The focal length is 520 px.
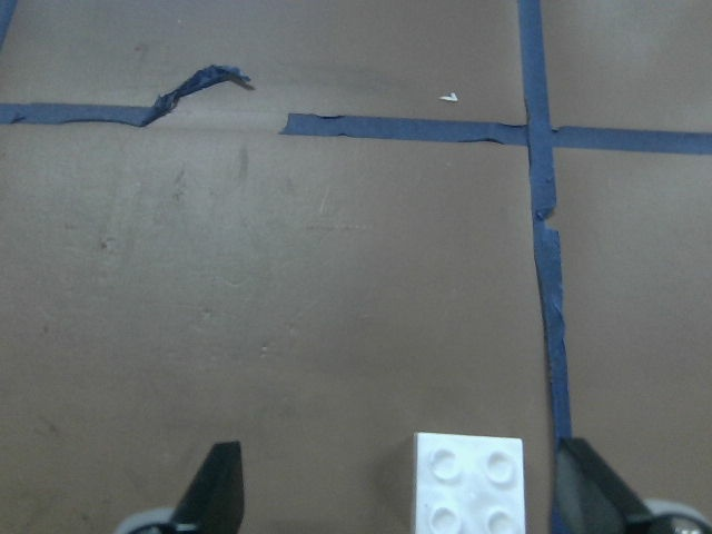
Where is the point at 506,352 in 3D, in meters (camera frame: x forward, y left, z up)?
(0.185, -0.053, -0.030)

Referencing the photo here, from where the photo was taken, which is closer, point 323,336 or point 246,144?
point 323,336

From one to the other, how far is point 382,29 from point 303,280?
0.12 m

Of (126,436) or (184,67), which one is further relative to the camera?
(184,67)

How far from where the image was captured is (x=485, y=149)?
210mm

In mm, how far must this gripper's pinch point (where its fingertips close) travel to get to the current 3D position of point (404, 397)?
24

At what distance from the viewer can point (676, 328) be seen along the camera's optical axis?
0.19 m

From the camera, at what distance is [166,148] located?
0.693 feet

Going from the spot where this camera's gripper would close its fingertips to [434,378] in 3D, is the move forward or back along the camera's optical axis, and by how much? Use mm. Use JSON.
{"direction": "forward", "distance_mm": 22}

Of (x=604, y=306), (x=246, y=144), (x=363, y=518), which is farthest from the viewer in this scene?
(x=246, y=144)

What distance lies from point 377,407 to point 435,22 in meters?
0.17

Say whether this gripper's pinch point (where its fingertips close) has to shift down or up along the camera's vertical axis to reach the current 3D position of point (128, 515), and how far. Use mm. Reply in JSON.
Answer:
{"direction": "down", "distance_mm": 24}

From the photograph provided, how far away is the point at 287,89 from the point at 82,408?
0.481 ft

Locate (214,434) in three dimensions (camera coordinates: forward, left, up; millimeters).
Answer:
(177, 49, -57)

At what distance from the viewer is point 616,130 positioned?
0.696ft

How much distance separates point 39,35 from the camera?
0.755ft

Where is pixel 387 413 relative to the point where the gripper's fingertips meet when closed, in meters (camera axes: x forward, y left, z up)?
(0.019, 0.002, 0.007)

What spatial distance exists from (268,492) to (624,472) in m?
0.12

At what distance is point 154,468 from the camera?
17.4 centimetres

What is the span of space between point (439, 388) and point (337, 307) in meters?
0.05

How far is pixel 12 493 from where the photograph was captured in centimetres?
17.2

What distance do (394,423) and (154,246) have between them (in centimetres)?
11.1

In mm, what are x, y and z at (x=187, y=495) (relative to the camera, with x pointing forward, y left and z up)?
(117, 39, -52)

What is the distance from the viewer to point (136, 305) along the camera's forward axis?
0.19 metres

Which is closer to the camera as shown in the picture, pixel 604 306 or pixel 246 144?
pixel 604 306

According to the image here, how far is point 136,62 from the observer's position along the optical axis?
0.23m

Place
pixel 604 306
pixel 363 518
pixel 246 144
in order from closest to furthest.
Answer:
pixel 363 518 < pixel 604 306 < pixel 246 144
